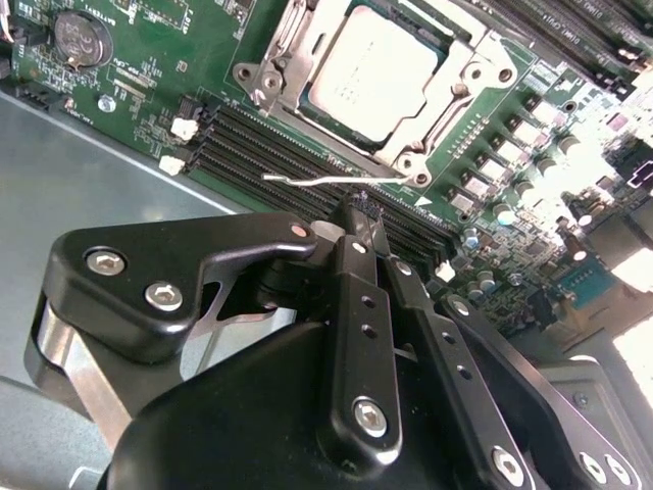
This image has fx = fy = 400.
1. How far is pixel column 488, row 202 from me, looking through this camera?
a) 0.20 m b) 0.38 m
a
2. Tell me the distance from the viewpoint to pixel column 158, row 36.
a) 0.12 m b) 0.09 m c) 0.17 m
c
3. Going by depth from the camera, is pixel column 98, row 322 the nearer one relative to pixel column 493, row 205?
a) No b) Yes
b
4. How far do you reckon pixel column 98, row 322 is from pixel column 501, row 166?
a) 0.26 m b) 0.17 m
b
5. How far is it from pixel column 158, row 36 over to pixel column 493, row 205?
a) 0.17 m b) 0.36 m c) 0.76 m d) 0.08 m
a
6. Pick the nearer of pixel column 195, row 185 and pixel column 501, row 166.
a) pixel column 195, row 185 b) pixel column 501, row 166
b
